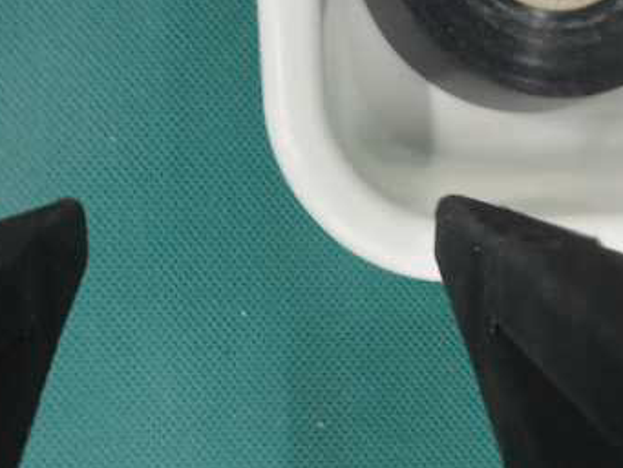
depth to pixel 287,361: 23.3 cm.
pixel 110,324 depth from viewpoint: 22.7 cm.
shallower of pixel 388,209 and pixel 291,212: Pixel 388,209.
